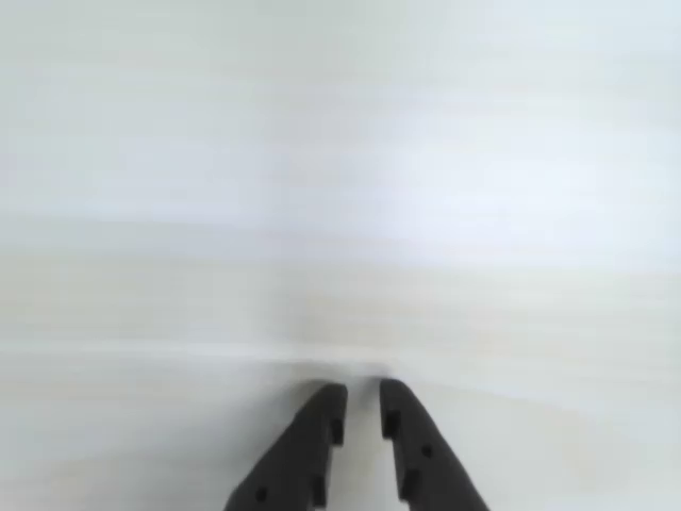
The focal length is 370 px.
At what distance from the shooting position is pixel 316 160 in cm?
12.4

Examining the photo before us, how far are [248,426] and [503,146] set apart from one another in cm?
12.8

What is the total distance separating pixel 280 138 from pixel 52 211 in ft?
0.265

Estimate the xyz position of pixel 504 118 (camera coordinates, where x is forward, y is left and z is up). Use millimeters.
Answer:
(122, -64, 53)

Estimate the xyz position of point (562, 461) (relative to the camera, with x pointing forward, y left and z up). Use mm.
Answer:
(127, -87, -63)

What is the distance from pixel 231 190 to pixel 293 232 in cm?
2.5

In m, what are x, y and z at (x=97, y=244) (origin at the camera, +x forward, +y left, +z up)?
(0.126, 0.072, 0.012)

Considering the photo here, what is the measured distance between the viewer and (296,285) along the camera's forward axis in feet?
0.418

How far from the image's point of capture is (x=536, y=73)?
0.122 m

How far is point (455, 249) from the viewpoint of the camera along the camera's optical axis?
0.125 m

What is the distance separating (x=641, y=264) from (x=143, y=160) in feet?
0.562

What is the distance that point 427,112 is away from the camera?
0.122 metres

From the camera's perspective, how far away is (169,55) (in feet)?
0.400

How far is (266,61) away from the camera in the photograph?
0.400 ft

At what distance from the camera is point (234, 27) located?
12.1 cm

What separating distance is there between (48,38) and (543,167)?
171 millimetres

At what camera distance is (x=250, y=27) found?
121mm
